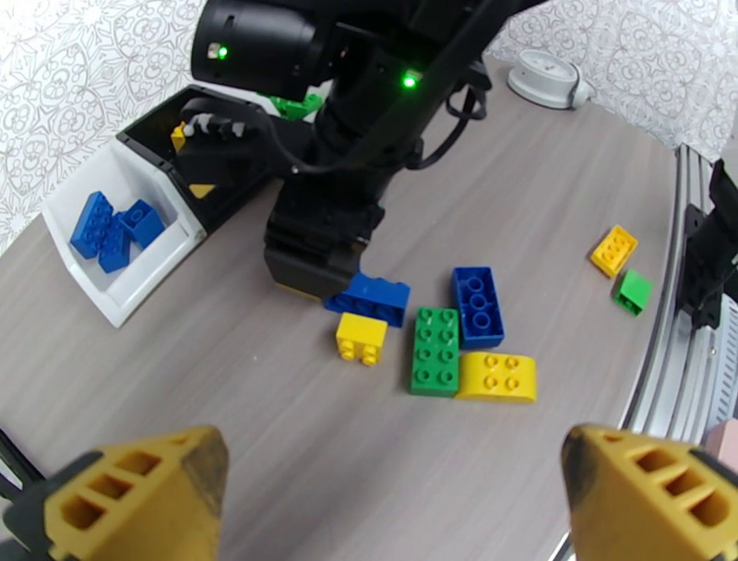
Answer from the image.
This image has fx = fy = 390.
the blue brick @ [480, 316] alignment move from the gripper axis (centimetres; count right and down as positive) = 7, 8
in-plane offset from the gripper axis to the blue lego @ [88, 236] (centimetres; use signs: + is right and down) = -30, 2
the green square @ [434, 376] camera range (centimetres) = 26
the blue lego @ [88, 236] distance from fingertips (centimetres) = 37
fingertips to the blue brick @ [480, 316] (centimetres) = 21
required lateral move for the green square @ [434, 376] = right
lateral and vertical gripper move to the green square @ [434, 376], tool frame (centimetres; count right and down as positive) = 3, 10
